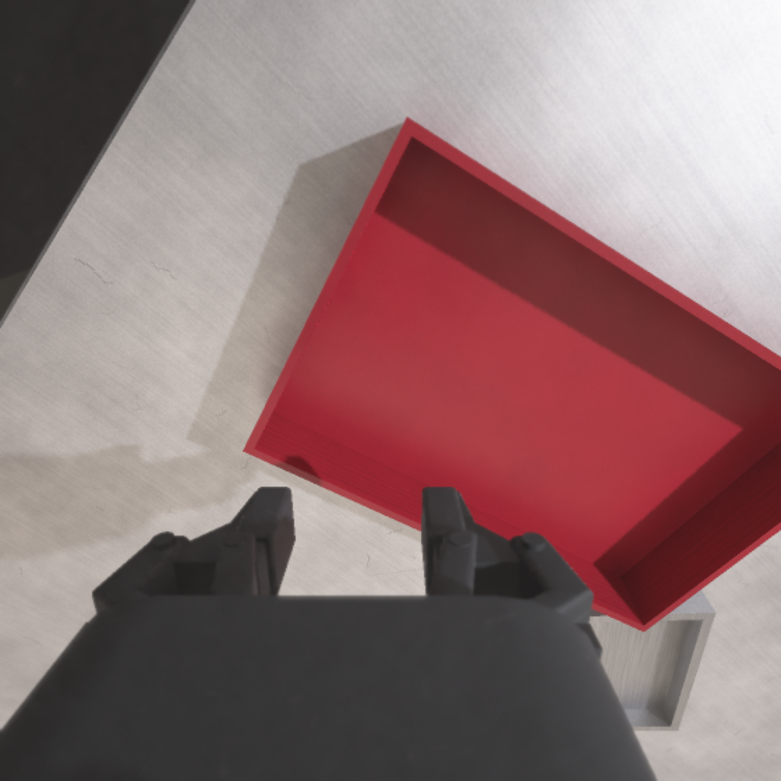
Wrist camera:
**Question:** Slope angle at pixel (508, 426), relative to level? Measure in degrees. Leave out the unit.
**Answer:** 0

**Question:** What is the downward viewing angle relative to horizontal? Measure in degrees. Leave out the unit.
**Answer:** 62

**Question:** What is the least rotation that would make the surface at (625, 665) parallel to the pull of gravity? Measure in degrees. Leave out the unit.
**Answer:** 90

